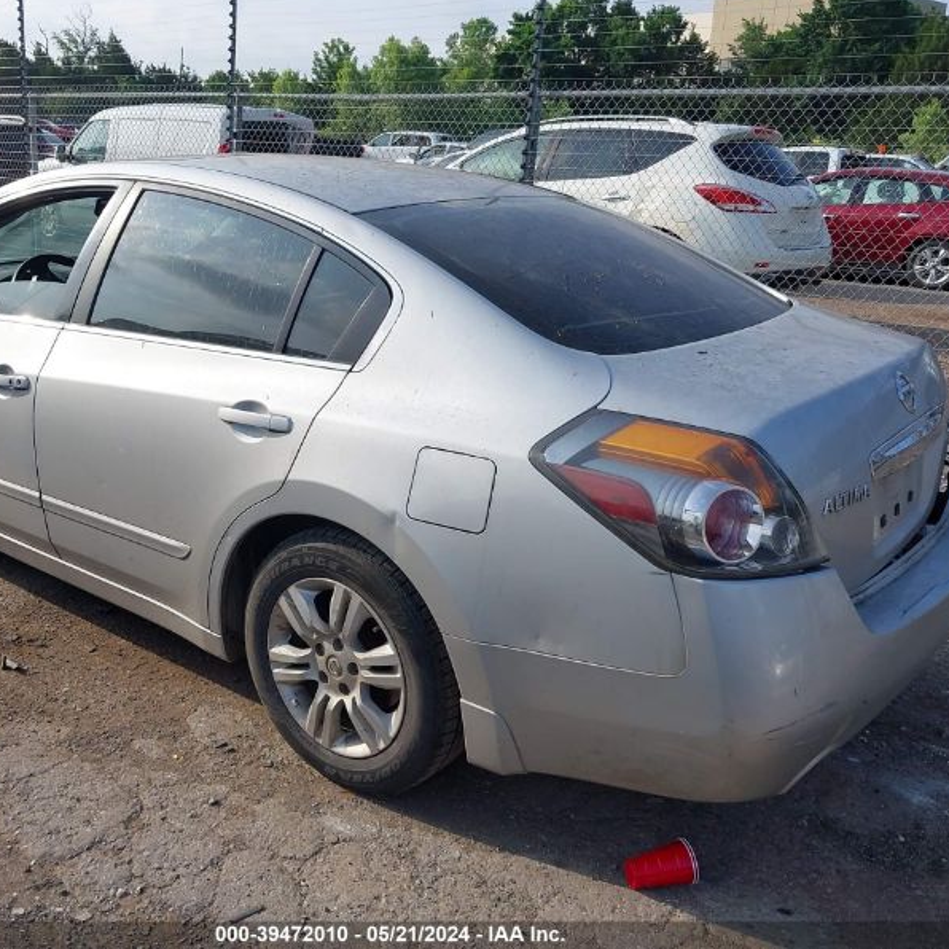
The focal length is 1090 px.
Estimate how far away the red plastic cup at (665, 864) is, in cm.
252.9
